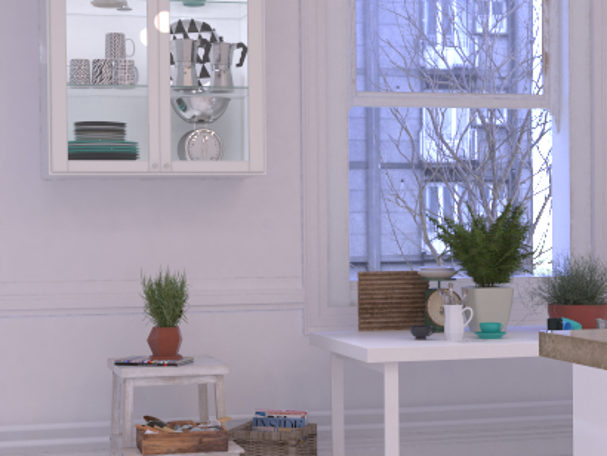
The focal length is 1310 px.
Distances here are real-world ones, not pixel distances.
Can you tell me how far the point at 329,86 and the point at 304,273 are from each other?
0.79 meters

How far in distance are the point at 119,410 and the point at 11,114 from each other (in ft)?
4.06

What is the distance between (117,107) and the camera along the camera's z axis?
16.0ft

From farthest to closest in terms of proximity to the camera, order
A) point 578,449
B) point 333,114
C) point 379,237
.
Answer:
point 379,237 → point 333,114 → point 578,449

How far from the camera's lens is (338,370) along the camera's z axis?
16.9ft

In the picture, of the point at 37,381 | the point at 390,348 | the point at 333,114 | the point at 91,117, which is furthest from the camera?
the point at 333,114

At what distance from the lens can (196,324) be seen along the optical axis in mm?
5346

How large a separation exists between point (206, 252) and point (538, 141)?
8.63 ft

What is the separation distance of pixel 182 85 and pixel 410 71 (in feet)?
4.06

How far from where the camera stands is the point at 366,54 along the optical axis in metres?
5.70

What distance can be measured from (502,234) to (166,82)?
4.59 ft

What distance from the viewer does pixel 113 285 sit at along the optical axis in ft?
17.2

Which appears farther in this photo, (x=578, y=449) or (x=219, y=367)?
(x=219, y=367)

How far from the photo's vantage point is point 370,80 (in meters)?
5.70

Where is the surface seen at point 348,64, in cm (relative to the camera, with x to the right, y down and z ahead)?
(19, -70, 566)

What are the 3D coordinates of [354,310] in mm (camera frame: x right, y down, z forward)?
(214, 346, 5524)

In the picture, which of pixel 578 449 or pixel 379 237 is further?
pixel 379 237

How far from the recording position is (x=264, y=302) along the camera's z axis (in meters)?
5.40

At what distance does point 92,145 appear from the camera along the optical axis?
15.9 ft

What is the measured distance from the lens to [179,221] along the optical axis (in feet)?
17.5

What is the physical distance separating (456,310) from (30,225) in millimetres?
1721

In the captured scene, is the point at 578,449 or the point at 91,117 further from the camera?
the point at 91,117

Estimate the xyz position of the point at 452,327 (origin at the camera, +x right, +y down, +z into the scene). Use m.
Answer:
(0.53, 0.36, 4.70)
